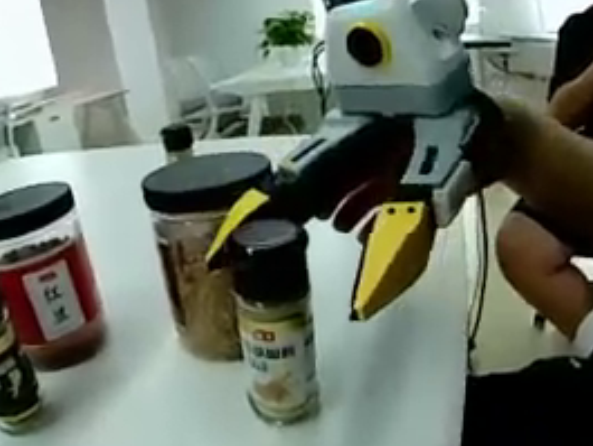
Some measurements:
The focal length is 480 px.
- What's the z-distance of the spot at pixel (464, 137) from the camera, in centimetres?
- Roughly 24 cm.
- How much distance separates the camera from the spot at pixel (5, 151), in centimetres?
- Roughly 252 cm.
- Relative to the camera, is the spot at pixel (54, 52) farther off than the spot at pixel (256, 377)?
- Yes.
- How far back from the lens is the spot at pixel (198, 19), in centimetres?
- Roughly 490 cm.
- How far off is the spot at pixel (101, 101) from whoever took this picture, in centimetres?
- Roughly 372 cm.
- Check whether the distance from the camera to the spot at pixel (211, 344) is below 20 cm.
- No.
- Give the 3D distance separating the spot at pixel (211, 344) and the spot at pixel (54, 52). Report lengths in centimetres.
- Roughly 475 cm.
